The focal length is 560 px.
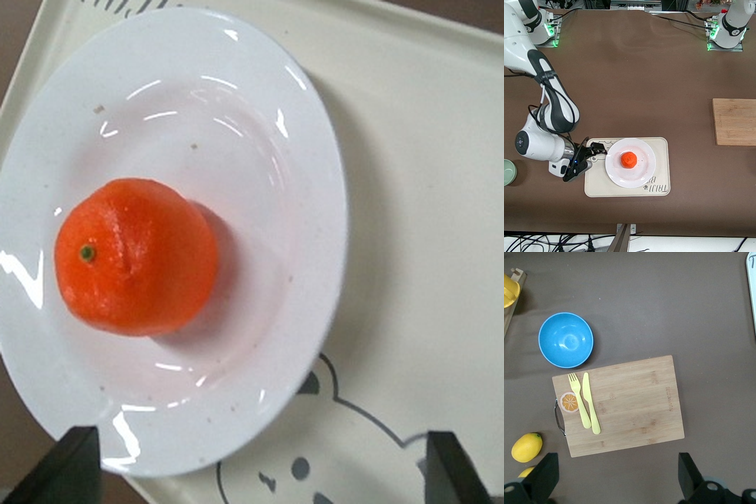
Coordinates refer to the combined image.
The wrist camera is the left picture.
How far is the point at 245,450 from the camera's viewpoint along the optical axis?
269mm

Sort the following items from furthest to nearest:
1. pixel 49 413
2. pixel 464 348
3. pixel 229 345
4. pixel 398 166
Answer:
pixel 49 413
pixel 229 345
pixel 398 166
pixel 464 348

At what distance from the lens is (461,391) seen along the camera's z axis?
0.703 ft

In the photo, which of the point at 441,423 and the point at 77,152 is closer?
the point at 441,423

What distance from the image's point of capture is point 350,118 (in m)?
0.253

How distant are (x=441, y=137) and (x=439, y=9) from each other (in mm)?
59

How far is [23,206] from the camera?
0.330m

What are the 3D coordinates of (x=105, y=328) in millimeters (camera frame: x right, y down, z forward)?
(-62, 33, 244)

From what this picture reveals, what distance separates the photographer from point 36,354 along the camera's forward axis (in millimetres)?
319

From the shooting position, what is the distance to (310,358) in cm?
21.5

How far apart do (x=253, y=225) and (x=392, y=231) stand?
0.066m

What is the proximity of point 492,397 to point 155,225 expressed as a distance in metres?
0.152

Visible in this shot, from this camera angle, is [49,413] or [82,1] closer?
[49,413]

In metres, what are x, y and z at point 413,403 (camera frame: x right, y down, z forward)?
(0.067, 0.063, 0.225)

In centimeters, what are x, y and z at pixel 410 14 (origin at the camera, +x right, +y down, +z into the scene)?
(6.9, -10.4, 23.6)

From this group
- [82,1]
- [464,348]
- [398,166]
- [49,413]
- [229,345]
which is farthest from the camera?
[82,1]

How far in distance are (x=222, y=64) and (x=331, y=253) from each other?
108 millimetres

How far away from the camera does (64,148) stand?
1.044 ft

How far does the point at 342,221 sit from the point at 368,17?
10.4 centimetres

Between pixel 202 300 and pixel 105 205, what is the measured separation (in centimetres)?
6.0

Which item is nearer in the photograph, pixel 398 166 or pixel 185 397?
pixel 398 166

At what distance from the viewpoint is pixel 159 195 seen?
0.246 metres

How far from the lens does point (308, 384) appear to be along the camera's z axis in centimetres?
25.3
